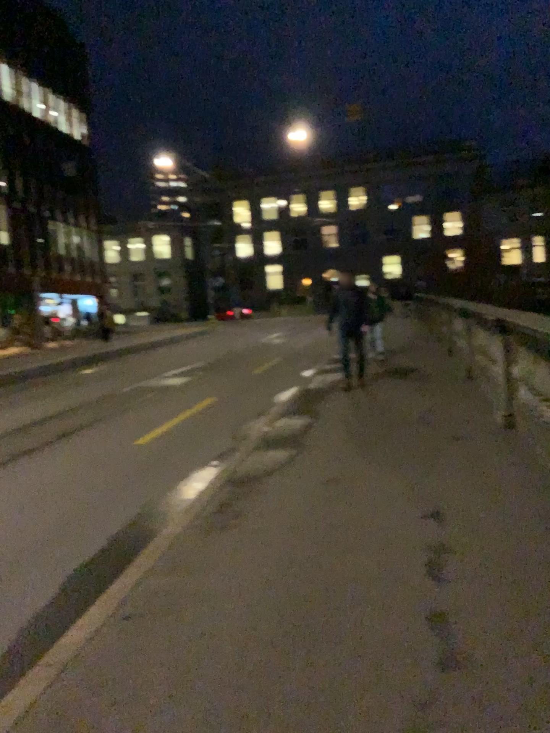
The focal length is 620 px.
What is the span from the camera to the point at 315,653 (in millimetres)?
2588

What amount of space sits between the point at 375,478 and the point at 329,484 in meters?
0.37

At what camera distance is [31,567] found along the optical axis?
13.2ft

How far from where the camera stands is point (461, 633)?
2.59m

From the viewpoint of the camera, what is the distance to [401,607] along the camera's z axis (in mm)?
2859

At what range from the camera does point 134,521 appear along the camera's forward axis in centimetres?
470

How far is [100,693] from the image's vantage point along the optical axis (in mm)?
2482

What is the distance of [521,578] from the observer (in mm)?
2979

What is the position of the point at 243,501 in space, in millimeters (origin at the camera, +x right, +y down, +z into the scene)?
(-233, 1096, 4723)

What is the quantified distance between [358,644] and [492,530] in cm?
135

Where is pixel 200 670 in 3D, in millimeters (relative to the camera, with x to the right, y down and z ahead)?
(-305, 1296, 2557)

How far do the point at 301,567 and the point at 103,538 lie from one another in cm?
171

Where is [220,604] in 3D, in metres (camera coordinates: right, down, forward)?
(-0.27, 1.23, 3.09)

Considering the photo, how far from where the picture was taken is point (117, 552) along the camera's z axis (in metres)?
4.09

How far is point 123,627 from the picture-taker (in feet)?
9.80
